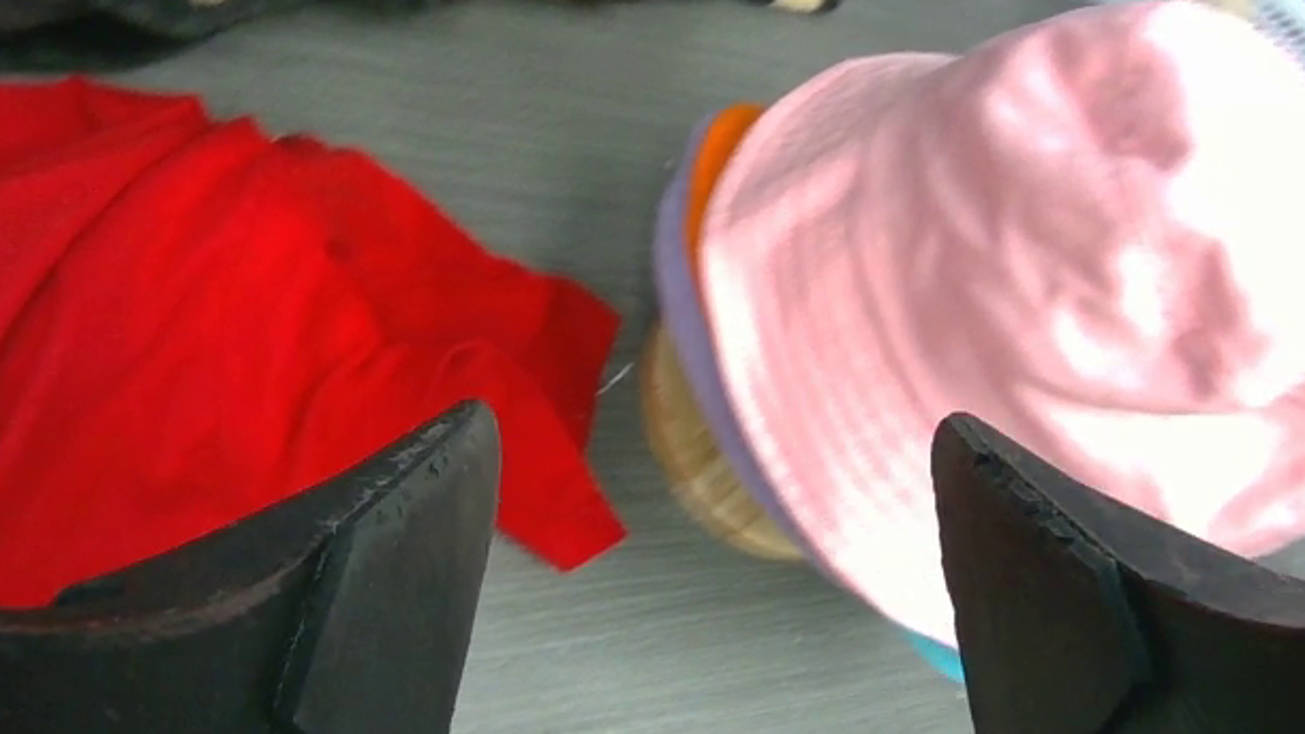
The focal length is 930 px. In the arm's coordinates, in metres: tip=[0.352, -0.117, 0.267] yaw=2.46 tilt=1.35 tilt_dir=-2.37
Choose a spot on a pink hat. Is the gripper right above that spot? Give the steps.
Pink hat: pixel (1055, 234)
Spot straight below the gripper: (404, 617)
Gap right in the image ≈ 0.102 m
Gap up in the image ≈ 0.071 m
Image right, in the arm's axes = (cos(yaw), sin(yaw)) = (cos(2.46), sin(2.46)) = (-0.777, 0.630)
Image up, in the arm's axes = (-sin(yaw), cos(yaw)) = (-0.630, -0.777)
Move = gap right × image right + gap up × image up = 0.102 × (-0.777, 0.630) + 0.071 × (-0.630, -0.777) = (-0.124, 0.009) m
Target = tip + move = (0.352, -0.117) + (-0.124, 0.009) = (0.228, -0.108) m
Distance to move = √((-0.124)² + 0.009²) = 0.124 m
Lined up (within 0.02 m)? 0.124 ≥ 0.02, so no
